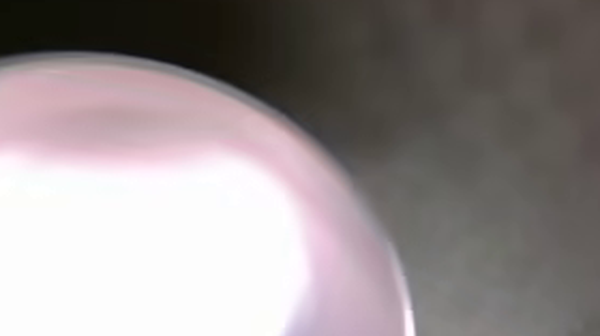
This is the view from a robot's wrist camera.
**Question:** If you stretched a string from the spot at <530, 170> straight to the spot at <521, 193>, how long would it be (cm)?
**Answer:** roughly 0.6 centimeters

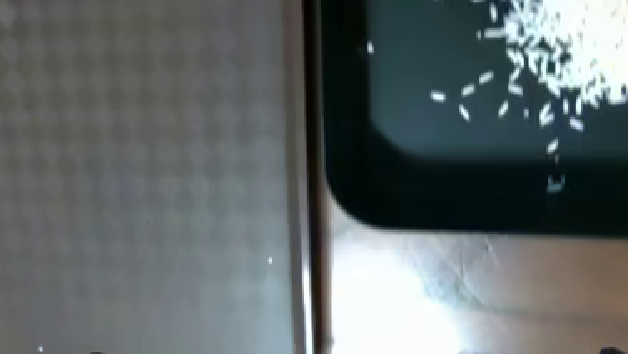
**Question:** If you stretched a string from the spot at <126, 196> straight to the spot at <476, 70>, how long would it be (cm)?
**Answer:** roughly 18.6 centimeters

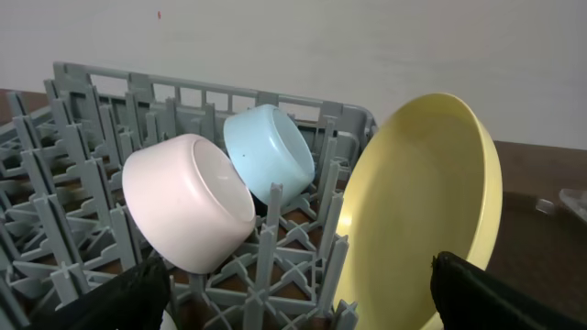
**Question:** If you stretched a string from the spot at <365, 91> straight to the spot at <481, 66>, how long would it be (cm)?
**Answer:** roughly 23.1 centimeters

